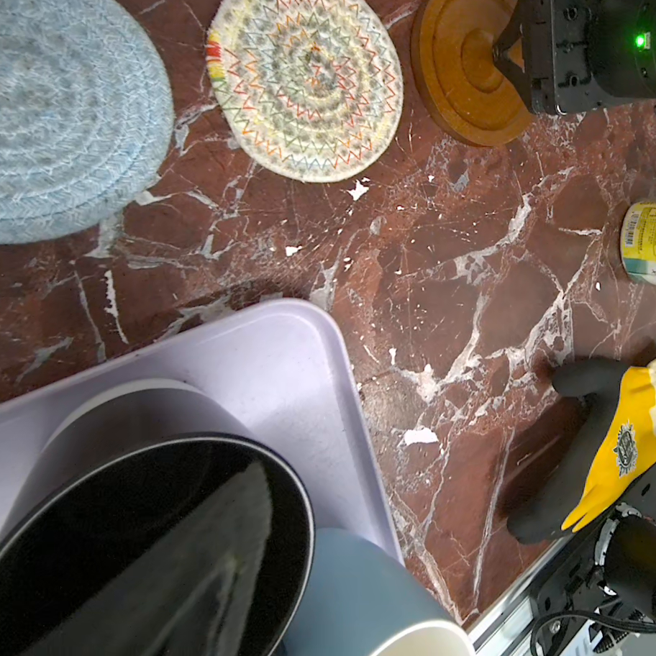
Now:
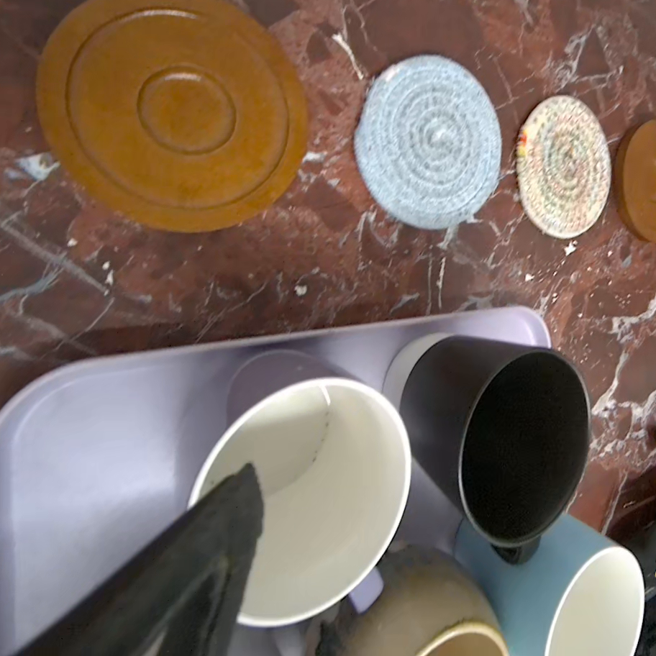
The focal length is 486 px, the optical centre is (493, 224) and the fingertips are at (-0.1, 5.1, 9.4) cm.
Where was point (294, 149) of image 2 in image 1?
out of view
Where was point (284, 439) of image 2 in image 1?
out of view
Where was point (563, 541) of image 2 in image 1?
[352, 612]
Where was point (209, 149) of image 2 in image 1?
out of view
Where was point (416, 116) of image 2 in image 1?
out of view
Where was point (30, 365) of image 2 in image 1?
out of view
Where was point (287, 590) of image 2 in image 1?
out of view
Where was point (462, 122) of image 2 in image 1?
[58, 50]
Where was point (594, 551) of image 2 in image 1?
[392, 632]
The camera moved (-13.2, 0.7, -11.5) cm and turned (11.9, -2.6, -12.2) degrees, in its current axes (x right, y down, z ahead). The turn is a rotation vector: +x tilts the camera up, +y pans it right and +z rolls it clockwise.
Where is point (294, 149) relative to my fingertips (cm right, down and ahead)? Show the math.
Match in image 1: out of view, so can't triangulate
Depth ≈ 26.1 cm
Right of the camera ≈ -10.7 cm
Down from the camera ≈ -3.8 cm
Offset = (right, down, depth) − fingertips = (-10.7, -3.8, 26.1) − (-0.1, 5.1, 9.4) = (-10.6, -8.9, 16.7) cm
Between the fingers? no
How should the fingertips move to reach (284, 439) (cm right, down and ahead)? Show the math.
Match in image 1: out of view, so can't triangulate
Depth ≈ 26.2 cm
Right of the camera ≈ -11.3 cm
Down from the camera ≈ 10.9 cm
Offset = (right, down, depth) − fingertips = (-11.3, 10.9, 26.2) − (-0.1, 5.1, 9.4) = (-11.2, 5.8, 16.8) cm
Between the fingers? no
